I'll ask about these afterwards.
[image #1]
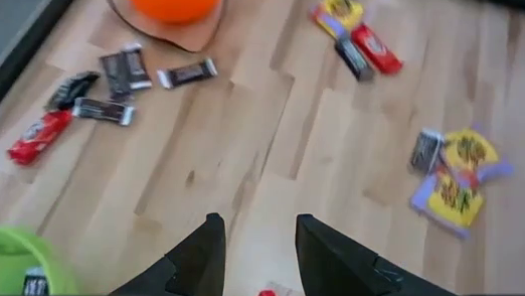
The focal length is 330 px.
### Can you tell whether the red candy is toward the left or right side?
left

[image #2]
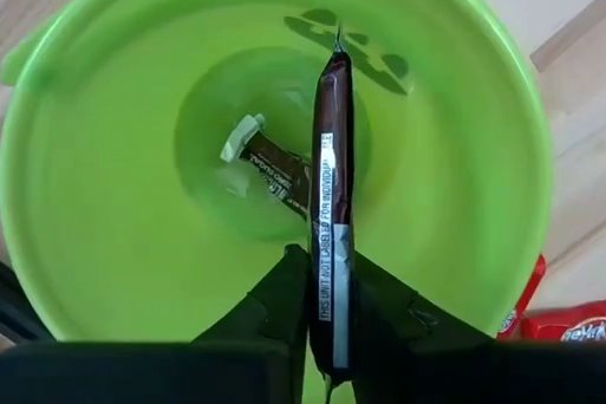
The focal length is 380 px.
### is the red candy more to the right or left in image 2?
right

